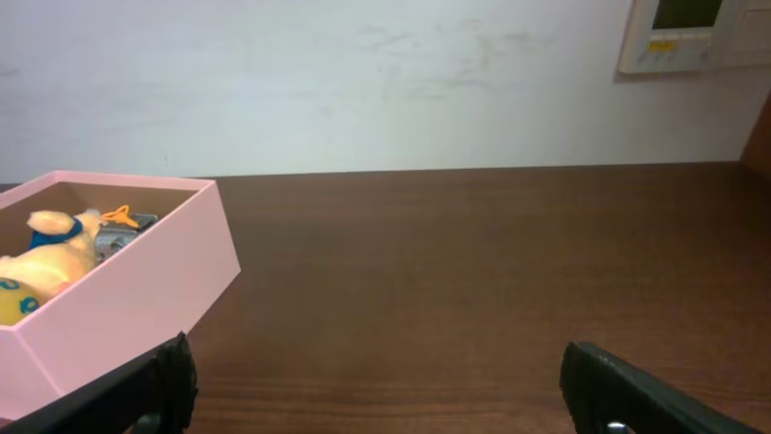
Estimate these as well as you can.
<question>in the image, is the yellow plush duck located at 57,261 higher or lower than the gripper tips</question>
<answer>In the image, the yellow plush duck located at 57,261 appears higher than the gripper tips.</answer>
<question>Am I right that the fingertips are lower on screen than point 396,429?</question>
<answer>No.</answer>
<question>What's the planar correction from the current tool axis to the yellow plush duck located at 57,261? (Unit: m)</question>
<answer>It's 0.279 m to the left and 0.101 m down in the gripper's frame.</answer>
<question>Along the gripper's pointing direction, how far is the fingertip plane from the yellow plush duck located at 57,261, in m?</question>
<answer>Around 0.211 m forward.</answer>
